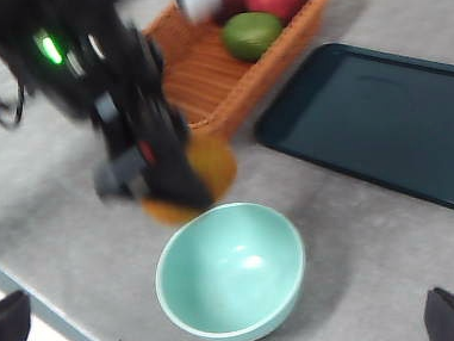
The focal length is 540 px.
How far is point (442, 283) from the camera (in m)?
0.42
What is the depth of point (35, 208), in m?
0.61
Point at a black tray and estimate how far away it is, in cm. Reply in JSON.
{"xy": [452, 136], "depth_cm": 50.3}
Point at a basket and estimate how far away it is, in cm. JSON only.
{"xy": [213, 88], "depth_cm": 63.3}
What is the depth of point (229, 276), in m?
0.47
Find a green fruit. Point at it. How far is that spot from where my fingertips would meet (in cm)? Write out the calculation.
Where the fingertips would meet: at (232, 306), depth ≈ 12.3 cm
Green fruit: at (250, 32), depth ≈ 59.8 cm
Forward = object depth − fingertip depth = 59.8 − 12.3 = 47.5 cm
Right of the fingertips ≈ 2.5 cm
Down from the fingertips ≈ -19.1 cm
Straight-line distance = √(forward² + right² + down²) = √(47.5² + 2.5² + (-19.1)²) = 51.3 cm
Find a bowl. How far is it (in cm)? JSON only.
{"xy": [230, 268], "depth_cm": 47.4}
